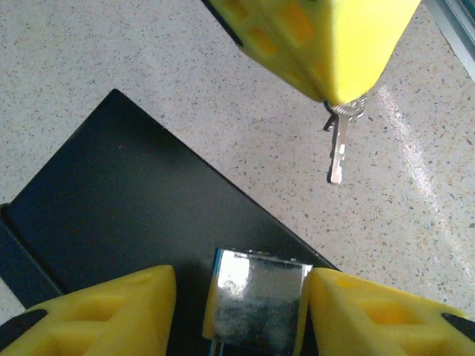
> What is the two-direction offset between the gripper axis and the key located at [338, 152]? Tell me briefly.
You'd move 29 mm right and 40 mm up.
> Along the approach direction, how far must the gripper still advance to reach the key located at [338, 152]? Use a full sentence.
Projected onto the approach axis, the distance from the fingertips to the key located at [338, 152] comes to 14 mm.
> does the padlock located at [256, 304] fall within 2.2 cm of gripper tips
yes
